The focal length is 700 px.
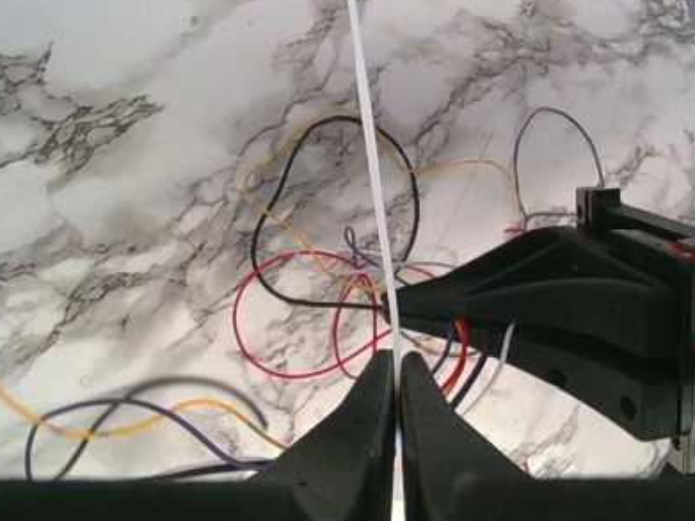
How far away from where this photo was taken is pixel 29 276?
1.067 ft

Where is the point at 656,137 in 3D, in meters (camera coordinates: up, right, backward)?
(0.111, 0.279, -0.608)

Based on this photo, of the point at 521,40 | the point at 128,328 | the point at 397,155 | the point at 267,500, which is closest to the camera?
the point at 267,500

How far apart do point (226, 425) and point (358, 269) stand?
11.9cm

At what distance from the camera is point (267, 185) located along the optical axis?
396mm

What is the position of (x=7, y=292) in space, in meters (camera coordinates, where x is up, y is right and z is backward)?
(-0.014, -0.149, -0.320)

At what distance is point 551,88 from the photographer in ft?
1.777

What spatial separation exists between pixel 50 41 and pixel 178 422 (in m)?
0.194

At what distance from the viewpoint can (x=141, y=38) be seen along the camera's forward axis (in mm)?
374

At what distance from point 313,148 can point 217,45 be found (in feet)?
0.254

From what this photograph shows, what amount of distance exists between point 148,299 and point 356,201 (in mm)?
138

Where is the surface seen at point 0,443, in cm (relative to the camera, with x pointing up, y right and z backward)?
(-7.8, -14.7, -30.7)

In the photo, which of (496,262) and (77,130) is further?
(77,130)

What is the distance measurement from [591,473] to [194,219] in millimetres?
334

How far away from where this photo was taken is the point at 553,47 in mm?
552

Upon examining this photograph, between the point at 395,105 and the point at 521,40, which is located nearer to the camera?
the point at 395,105

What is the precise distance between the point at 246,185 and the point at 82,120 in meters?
0.087

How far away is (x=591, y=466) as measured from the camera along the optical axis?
492mm

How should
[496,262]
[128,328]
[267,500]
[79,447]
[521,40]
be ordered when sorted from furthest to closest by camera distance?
1. [521,40]
2. [128,328]
3. [79,447]
4. [496,262]
5. [267,500]

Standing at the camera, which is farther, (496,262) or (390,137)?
(390,137)

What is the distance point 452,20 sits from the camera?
0.497m

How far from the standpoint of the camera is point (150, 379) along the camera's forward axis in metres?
0.344

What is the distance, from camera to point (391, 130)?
1.474 ft
